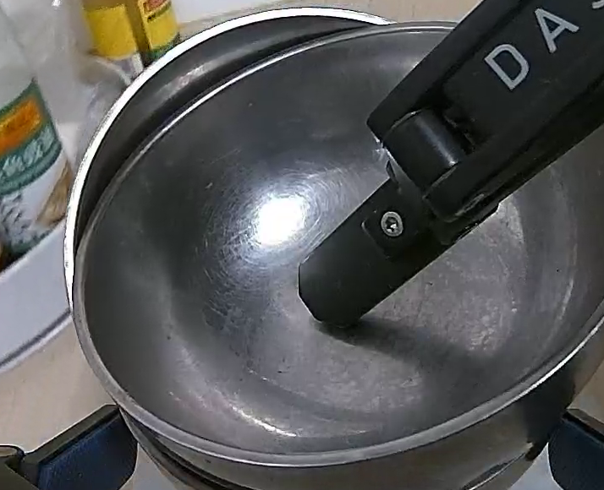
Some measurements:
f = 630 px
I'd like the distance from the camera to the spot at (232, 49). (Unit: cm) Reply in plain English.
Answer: Relative to the camera, the spot at (232, 49) sits at a depth of 15.1 centimeters.
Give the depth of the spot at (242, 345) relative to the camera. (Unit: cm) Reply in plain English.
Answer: The camera is separated from the spot at (242, 345) by 14.8 centimeters.
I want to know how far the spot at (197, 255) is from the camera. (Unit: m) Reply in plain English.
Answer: The distance between the lens and the spot at (197, 255) is 0.155 meters.
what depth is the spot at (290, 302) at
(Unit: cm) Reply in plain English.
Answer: The spot at (290, 302) is at a depth of 15.4 centimeters.
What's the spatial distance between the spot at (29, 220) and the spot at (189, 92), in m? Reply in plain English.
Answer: The Euclidean distance from the spot at (29, 220) to the spot at (189, 92) measures 0.207 meters.
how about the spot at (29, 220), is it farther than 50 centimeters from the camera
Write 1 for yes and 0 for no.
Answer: 0
